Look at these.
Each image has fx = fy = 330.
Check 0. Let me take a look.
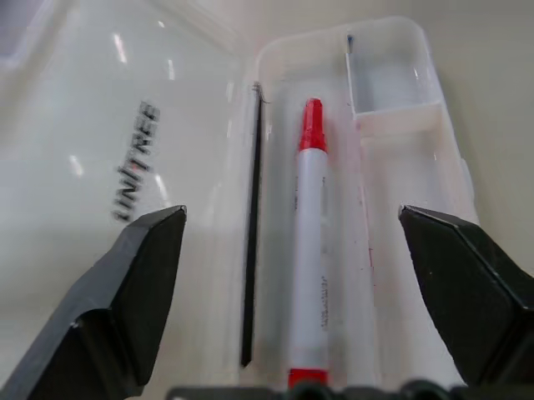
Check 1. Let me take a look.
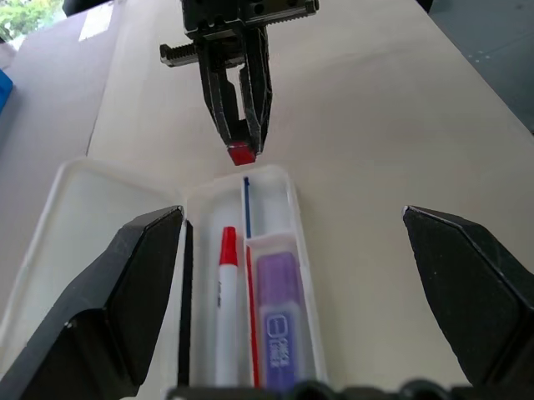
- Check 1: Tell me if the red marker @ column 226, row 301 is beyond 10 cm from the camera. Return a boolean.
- true
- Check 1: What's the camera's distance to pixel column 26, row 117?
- 46.3 cm
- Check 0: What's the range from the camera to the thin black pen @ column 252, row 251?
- 13.6 cm
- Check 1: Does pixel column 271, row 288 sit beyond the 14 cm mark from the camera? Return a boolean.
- true
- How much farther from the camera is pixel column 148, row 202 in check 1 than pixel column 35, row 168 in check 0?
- 14.9 cm
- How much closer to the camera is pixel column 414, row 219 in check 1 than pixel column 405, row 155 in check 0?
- 5.0 cm
